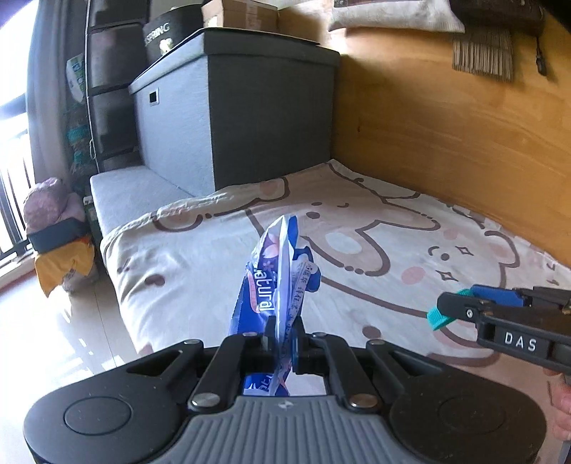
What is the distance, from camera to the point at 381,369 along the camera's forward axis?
7.6 cm

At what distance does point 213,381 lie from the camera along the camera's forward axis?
6.8cm

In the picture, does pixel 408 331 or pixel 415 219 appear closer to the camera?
pixel 408 331

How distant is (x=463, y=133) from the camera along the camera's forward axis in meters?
0.411

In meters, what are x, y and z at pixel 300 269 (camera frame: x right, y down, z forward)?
(0.008, 0.005, 0.139)

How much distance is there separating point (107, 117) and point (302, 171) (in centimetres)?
87.7

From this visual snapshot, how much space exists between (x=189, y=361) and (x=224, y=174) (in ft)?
1.545

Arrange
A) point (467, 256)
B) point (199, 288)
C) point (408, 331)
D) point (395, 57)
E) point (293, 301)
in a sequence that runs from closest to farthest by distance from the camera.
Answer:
1. point (293, 301)
2. point (408, 331)
3. point (199, 288)
4. point (467, 256)
5. point (395, 57)

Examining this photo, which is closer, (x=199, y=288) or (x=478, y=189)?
(x=199, y=288)

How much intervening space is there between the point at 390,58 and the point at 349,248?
0.473 m

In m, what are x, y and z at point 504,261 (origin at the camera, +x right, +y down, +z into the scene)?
(0.391, 0.001, 0.355)

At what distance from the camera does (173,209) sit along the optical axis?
0.443 metres

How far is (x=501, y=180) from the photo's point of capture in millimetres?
389

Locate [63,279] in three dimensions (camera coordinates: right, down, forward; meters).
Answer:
(-1.066, 0.089, 0.947)

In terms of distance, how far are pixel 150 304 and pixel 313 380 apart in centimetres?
20.1

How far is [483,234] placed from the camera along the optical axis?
1.372ft

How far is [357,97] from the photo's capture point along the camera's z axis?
0.555 metres

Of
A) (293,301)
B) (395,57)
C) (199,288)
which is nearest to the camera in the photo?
(293,301)

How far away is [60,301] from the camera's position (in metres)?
1.015

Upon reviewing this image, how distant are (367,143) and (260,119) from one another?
0.921ft

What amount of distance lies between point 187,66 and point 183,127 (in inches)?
5.79

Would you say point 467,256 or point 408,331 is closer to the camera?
point 408,331

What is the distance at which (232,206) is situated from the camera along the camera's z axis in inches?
19.44
